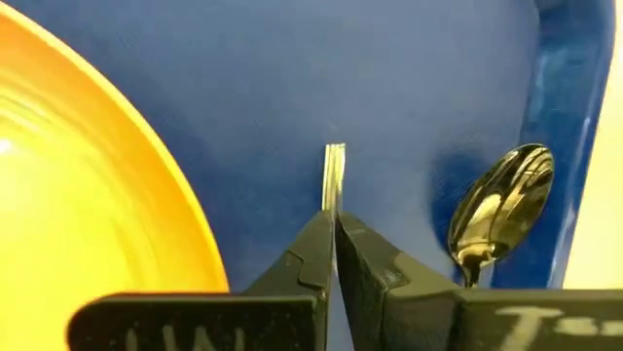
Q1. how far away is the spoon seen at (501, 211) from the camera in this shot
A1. That's 0.139 m.

